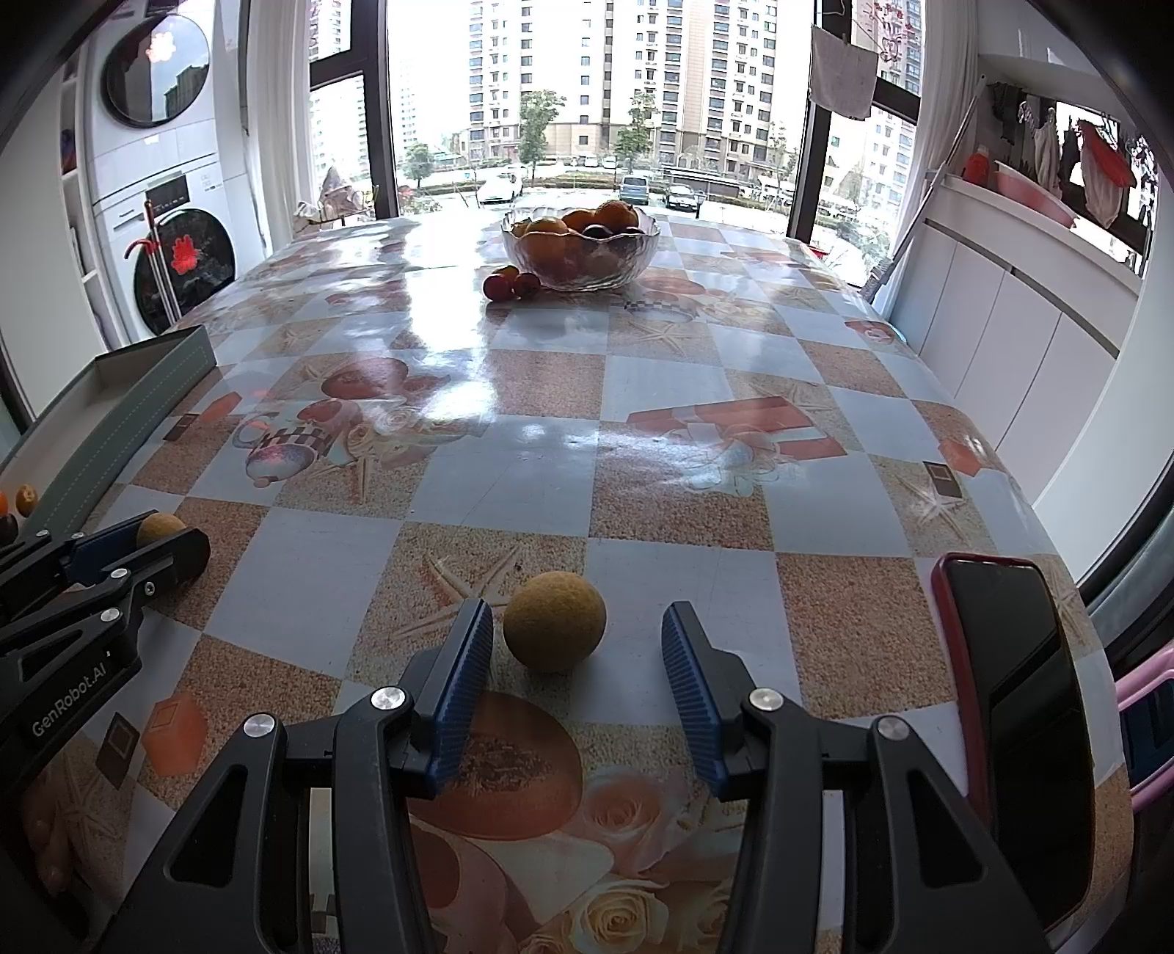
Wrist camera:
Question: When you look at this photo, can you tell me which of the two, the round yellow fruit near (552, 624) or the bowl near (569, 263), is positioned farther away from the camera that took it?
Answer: The bowl is the more distant one.

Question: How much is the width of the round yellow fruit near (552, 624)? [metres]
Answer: roughly 0.026 m

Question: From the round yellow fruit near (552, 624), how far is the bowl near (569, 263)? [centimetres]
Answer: roughly 26.9 cm

